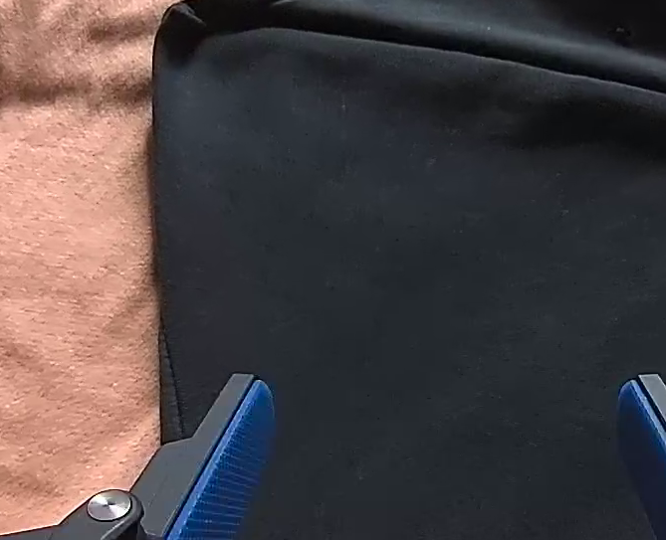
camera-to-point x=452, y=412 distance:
17.5cm
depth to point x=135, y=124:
23.7cm
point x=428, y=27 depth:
22.5cm
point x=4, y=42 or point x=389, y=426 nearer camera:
point x=389, y=426
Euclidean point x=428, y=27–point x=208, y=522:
19.9cm
